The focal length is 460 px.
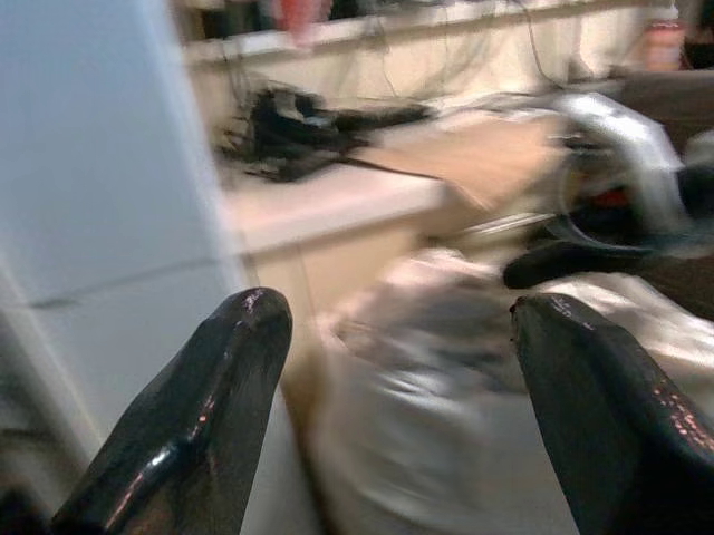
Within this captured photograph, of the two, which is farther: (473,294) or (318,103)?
(318,103)

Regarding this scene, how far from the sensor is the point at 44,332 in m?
0.303

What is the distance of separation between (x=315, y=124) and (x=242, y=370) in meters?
0.799

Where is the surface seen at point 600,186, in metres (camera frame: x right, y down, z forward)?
(0.150, -0.052, 0.281)

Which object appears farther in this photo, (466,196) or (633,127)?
(466,196)

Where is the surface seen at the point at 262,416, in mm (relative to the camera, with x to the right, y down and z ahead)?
(-19, 28, 87)

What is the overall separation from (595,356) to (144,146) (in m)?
0.287

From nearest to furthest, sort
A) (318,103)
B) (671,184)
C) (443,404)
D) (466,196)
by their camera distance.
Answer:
(671,184) < (443,404) < (466,196) < (318,103)

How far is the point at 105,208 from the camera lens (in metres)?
0.288

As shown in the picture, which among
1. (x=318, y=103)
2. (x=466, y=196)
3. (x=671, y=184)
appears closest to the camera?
(x=671, y=184)

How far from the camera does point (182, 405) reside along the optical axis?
62mm

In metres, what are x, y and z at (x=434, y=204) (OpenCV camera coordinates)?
(0.105, -0.092, 0.641)

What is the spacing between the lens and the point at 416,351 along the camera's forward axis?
14.11 inches

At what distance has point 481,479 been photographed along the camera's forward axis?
1.111ft

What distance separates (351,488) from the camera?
1.412ft

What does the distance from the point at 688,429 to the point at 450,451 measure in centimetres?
31.1

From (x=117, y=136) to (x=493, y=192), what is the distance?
1.602 feet

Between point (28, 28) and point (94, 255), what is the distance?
0.435 feet

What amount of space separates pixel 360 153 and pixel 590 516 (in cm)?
77.4

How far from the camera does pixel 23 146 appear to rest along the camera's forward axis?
26.0 centimetres

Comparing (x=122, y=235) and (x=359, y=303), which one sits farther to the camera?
(x=359, y=303)

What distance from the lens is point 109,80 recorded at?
262mm

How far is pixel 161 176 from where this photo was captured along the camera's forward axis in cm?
29.2
